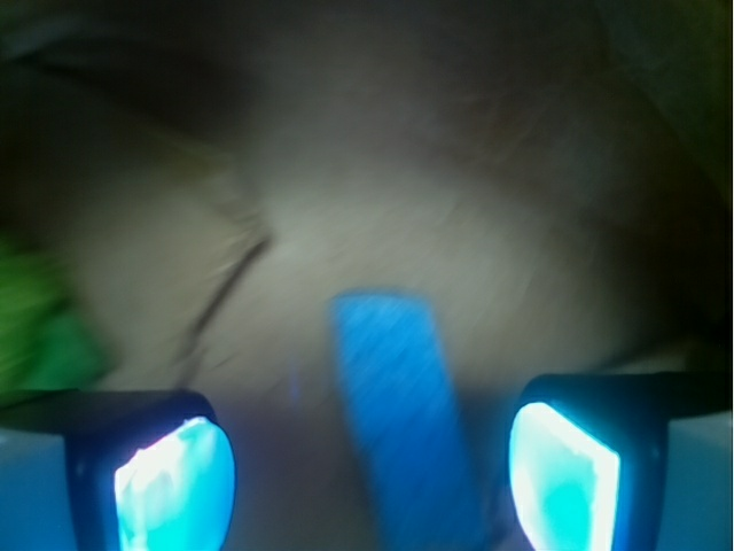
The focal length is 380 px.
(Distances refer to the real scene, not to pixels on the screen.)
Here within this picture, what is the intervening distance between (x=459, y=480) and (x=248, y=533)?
65 mm

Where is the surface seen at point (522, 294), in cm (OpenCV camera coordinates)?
(5.2, 0.4, 11.2)

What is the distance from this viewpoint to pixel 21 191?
10.6cm

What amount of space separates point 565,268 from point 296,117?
9.3cm

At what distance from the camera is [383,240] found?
0.371ft

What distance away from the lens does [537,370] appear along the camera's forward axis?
11.2 centimetres

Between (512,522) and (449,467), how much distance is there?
0.04 metres

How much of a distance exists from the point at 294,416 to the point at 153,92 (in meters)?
0.10

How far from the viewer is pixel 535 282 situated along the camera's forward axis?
11.3cm

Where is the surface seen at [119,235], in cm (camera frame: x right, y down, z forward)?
(-6.7, -1.3, 10.8)

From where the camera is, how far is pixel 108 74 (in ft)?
0.35

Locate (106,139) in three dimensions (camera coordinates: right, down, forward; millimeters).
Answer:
(-72, -42, 107)

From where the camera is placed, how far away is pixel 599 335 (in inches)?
4.39

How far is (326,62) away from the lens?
0.11 meters

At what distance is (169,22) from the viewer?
0.11m

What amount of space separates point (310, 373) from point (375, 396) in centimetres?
2.5

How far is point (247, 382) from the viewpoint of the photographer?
110 mm

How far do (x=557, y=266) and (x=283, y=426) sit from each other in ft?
0.31
